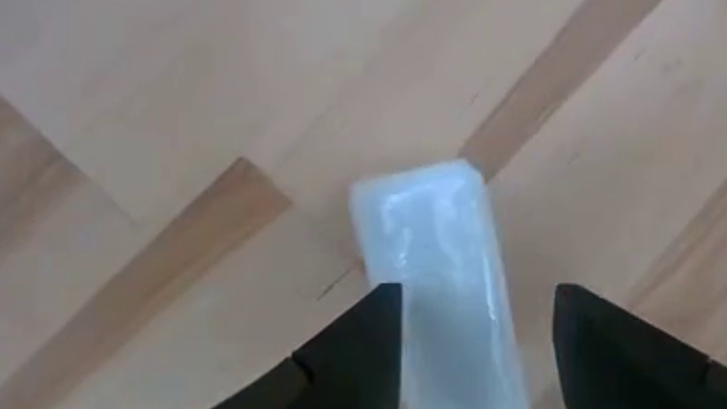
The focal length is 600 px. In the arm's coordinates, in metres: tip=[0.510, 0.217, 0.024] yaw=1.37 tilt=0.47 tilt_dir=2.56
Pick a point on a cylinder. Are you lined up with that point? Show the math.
Cylinder: pixel (450, 354)
Where the gripper would land: (449, 296)
Gap right in the picture ≈ 0.001 m
Gap up in the picture ≈ -0.013 m
Picture right, in the arm's axes = (cos(yaw), sin(yaw)) = (cos(1.37), sin(1.37)) = (0.199, 0.980)
Picture up, in the arm's axes = (-sin(yaw), cos(yaw)) = (-0.980, 0.199)
Move = gap right · picture right + gap up · picture up = 0.001 · (0.199, 0.980) + (-0.013) · (-0.980, 0.199) = (0.013, -0.002) m
Goal = tip + move = (0.510, 0.217) + (0.013, -0.002) = (0.523, 0.215) m
Length of the move = √(0.013² + (-0.002)²) = 0.013 m
Lined up (within 0.02 m)? 0.013 < 0.02, so yes
